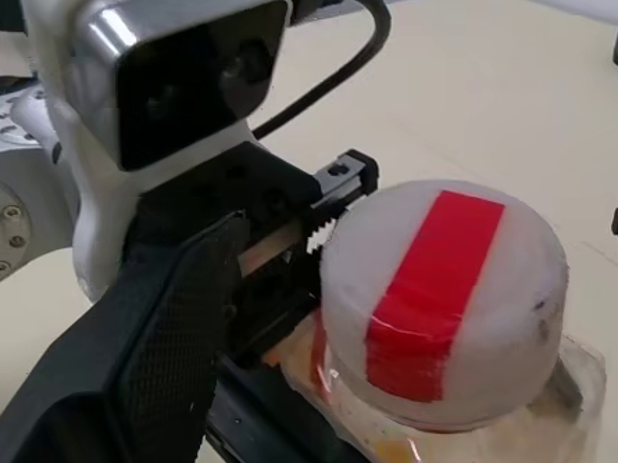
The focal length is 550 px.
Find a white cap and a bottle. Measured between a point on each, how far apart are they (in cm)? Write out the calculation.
White cap: at (446, 272), depth ≈ 9.3 cm
Bottle: at (436, 361), depth ≈ 8.5 cm
Difference in the image plane ≈ 1.3 cm
Depth difference = 9.3 − 8.5 = 0.8 cm
Distance = √(difference in the image plane² + depth difference²) = √(1.3² + 0.8²) = 1.5 cm
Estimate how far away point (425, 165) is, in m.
0.439
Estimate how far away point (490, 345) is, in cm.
8.6
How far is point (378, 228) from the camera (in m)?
0.103
